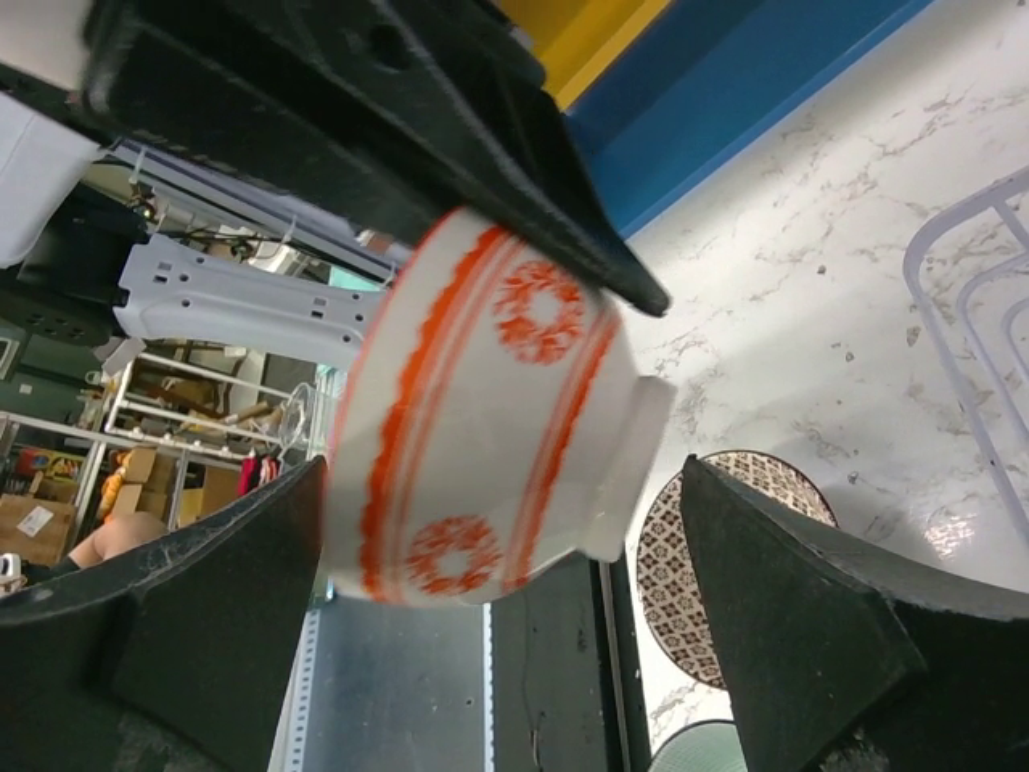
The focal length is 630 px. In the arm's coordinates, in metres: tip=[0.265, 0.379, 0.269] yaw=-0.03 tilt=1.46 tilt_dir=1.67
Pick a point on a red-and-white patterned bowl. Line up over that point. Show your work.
Red-and-white patterned bowl: pixel (502, 425)
Where the gripper would land: (503, 475)
Offset right in the image: about 0.019 m
Offset up in the image: about 0.001 m
Image right, in the arm's axes = (cos(yaw), sin(yaw)) = (cos(-0.03), sin(-0.03)) = (1.000, -0.030)
Image up, in the arm's axes = (-sin(yaw), cos(yaw)) = (0.030, 1.000)
Move = offset right * image right + offset up * image up = 0.019 * (1.000, -0.030) + 0.001 * (0.030, 1.000) = (0.019, 0.000) m
Target = tip + move = (0.265, 0.379) + (0.019, 0.000) = (0.284, 0.379) m
Length of the move = sqrt(0.019^2 + 0.000^2) = 0.019 m
Lined up to begin with (within 0.02 m)? 0.019 < 0.02, so yes
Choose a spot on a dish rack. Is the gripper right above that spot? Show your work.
Dish rack: pixel (967, 256)
Where the gripper would land: (503, 475)
Offset right in the image: about 0.080 m
Offset up in the image: about 0.165 m
Image right, in the arm's axes = (cos(yaw), sin(yaw)) = (cos(-0.03), sin(-0.03)) = (1.000, -0.030)
Image up, in the arm's axes = (-sin(yaw), cos(yaw)) = (0.030, 1.000)
Move = offset right * image right + offset up * image up = 0.080 * (1.000, -0.030) + 0.165 * (0.030, 1.000) = (0.085, 0.163) m
Target = tip + move = (0.265, 0.379) + (0.085, 0.163) = (0.350, 0.542) m
Length of the move = sqrt(0.085^2 + 0.163^2) = 0.184 m
Lined up (within 0.02 m)? 0.184 >= 0.02, so no
